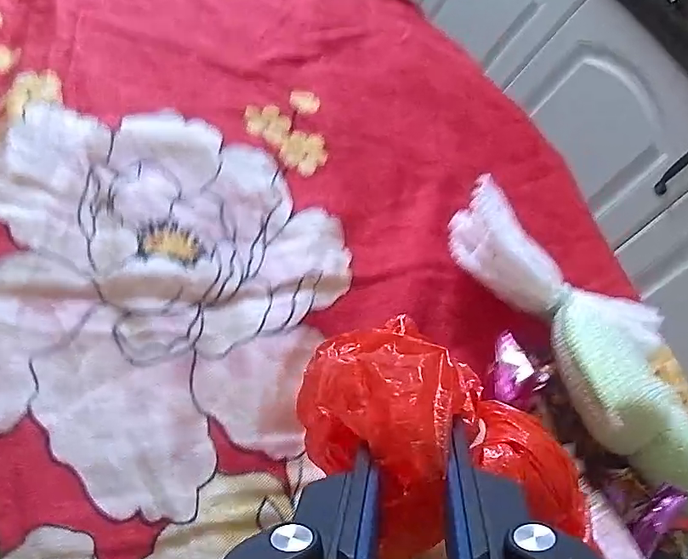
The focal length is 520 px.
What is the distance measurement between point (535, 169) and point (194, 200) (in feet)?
0.836

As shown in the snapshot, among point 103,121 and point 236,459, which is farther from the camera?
point 103,121

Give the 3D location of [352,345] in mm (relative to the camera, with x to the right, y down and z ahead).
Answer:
(2, 17, 137)

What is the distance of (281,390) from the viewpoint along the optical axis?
0.572ft

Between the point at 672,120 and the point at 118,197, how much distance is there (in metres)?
0.775

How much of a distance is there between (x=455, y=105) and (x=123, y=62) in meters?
0.230

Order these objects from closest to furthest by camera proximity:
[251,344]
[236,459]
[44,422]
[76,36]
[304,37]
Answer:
[44,422] → [236,459] → [251,344] → [76,36] → [304,37]

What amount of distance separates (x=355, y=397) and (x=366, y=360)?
0.011 meters

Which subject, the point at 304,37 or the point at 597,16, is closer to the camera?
the point at 304,37

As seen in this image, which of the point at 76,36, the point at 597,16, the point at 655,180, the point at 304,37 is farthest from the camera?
the point at 597,16

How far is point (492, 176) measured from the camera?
33.1 centimetres

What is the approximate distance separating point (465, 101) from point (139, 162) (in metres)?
0.256

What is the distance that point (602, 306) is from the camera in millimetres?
252

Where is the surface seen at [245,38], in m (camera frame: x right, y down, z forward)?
(-0.062, -0.145, 0.290)

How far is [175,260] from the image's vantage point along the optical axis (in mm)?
182

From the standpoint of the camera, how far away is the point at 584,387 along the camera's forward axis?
18.9 centimetres

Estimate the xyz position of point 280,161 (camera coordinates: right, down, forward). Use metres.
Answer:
(-0.030, -0.055, 0.240)

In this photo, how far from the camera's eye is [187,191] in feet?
0.663

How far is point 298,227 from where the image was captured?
0.727 feet

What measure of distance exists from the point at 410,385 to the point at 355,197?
14.5 cm

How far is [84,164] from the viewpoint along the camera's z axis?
182mm

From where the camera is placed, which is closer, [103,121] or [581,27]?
[103,121]

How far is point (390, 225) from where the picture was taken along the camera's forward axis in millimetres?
254
